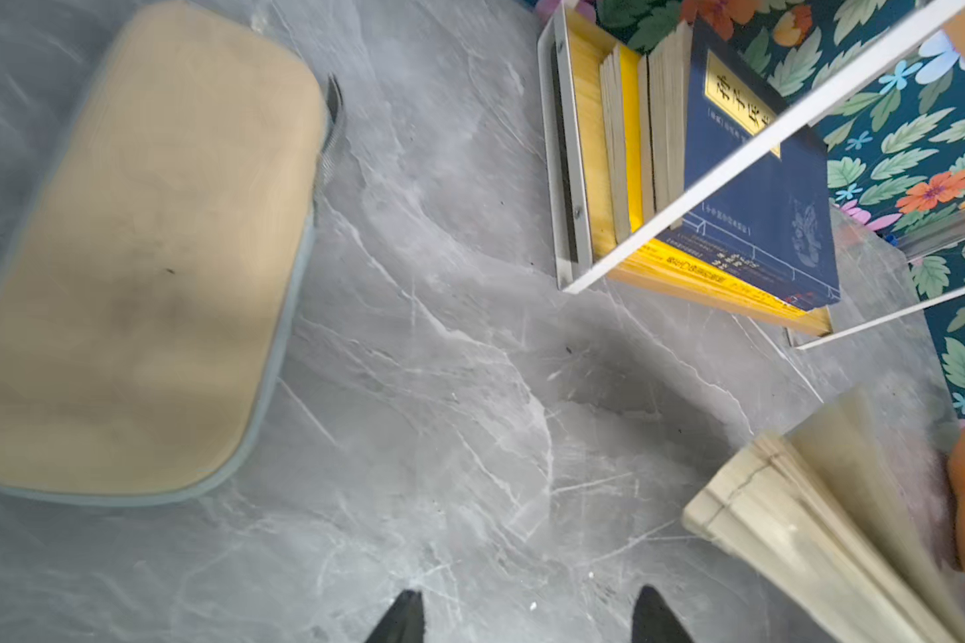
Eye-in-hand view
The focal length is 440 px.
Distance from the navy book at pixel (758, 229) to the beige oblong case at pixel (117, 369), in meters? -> Approx. 0.331 meters
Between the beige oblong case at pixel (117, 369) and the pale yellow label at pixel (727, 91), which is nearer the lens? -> The beige oblong case
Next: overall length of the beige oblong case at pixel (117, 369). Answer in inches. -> Approx. 6.8 inches
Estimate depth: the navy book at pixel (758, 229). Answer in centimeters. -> Approx. 29.7 centimeters
